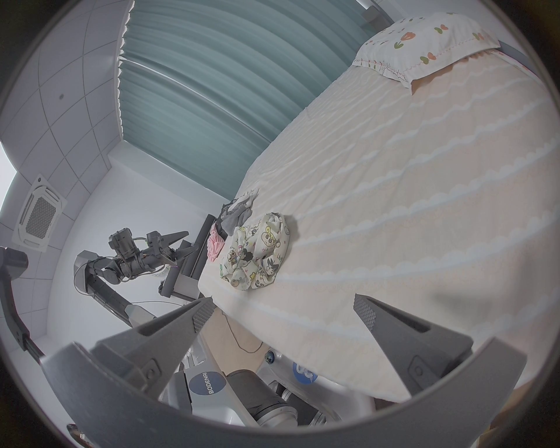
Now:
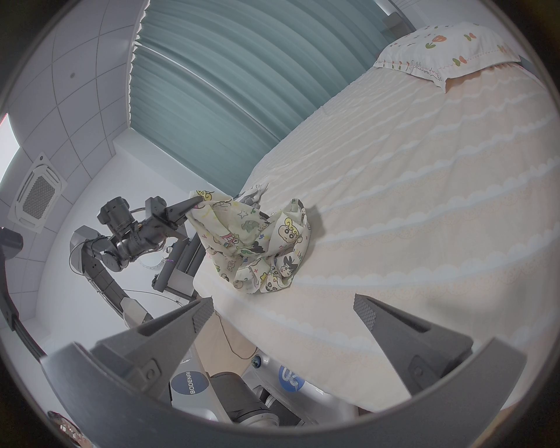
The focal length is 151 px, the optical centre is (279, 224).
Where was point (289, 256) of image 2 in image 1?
[270, 258]
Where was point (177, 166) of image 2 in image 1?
[173, 174]
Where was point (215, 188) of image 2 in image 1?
[213, 192]
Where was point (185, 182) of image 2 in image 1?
[182, 188]
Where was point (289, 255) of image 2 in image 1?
[270, 258]
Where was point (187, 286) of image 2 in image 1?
[193, 290]
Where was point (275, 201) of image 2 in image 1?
[264, 207]
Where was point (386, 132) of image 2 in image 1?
[353, 141]
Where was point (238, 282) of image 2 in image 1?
[234, 281]
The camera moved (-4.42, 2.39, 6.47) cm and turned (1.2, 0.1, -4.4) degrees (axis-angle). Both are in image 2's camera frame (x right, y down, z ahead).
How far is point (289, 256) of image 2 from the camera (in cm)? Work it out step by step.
Match in image 1: (270, 258)
Lens distortion: small
With the camera's turn undone = (270, 258) rotated by (-1.2, -0.1, 4.4) degrees = (267, 261)
Disparity in x = 267 - 289 = -22 px
Pixels from centre = 267 - 279 = -12 px
Depth = (focal length * move right - pixels from centre * move ahead) / disparity = (151 * (-4.42) - (-12) * 6.47) / (-22) = (-667.42 - (-77.64)) / (-22) = -589.78 / (-22) = 26.8 cm
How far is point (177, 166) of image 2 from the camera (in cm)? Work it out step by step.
Match in image 1: (173, 174)
Lens distortion: too large to triangulate
Depth ~ 232.5 cm
